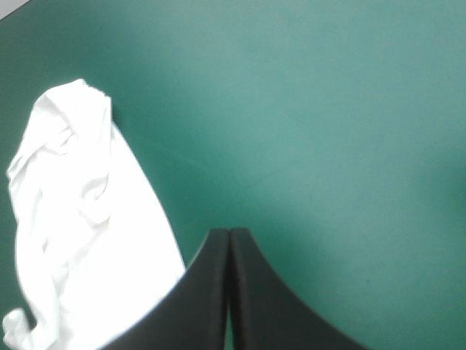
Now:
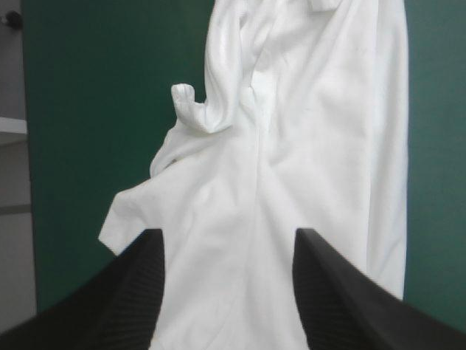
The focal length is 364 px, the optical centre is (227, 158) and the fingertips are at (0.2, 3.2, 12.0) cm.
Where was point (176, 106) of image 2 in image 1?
[7, 342]
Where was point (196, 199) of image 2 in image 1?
out of view
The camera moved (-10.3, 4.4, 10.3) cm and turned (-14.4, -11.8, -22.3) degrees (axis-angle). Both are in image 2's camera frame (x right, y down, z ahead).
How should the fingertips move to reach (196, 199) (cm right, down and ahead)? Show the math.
Match in image 1: out of view, so can't triangulate
Depth ≈ 30.2 cm
Right of the camera = (x - centre x) · depth / focal length = (196 - 227) · 30.2 / 364 = -2.6 cm
Down from the camera = (y - centre y) · depth / focal length = (199 - 158) · 30.2 / 364 = 3.4 cm
From the fingertips = (right, down, depth) - fingertips = (-2.6, 3.4, 30.2) - (0.2, 3.2, 12.0) = (-2.8, 0.2, 18.2) cm
Between the fingers? no
